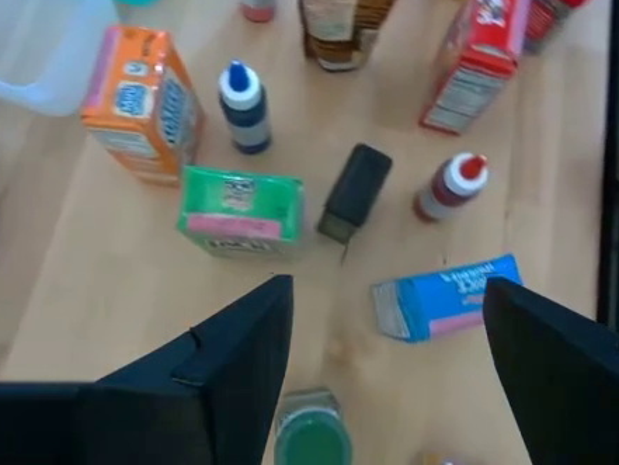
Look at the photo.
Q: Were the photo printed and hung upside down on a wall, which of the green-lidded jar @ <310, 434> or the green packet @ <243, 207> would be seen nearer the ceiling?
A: the green-lidded jar
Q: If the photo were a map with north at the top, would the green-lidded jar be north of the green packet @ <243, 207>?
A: no
